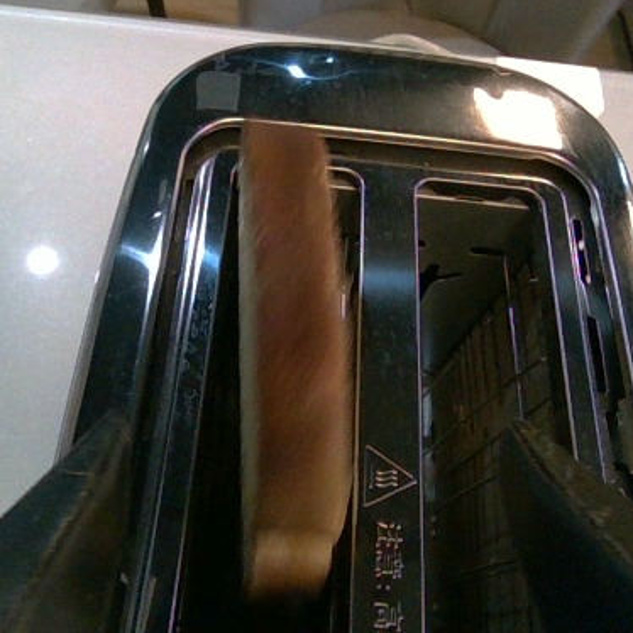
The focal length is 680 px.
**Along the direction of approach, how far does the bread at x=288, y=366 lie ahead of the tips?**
19mm

